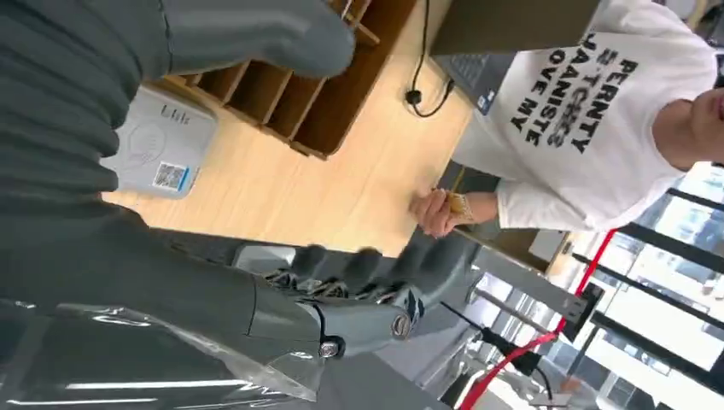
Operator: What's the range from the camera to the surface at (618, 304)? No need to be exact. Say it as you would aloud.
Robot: three hundred fifteen centimetres
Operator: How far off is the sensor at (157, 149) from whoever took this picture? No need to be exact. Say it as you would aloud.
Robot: thirty-one centimetres
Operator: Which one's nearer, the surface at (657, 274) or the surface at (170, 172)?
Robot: the surface at (170, 172)
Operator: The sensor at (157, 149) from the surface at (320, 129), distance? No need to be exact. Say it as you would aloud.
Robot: fourteen centimetres
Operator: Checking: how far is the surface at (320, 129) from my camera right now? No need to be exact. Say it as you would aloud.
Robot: thirty centimetres
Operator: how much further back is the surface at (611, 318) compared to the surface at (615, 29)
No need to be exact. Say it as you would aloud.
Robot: two hundred forty-eight centimetres
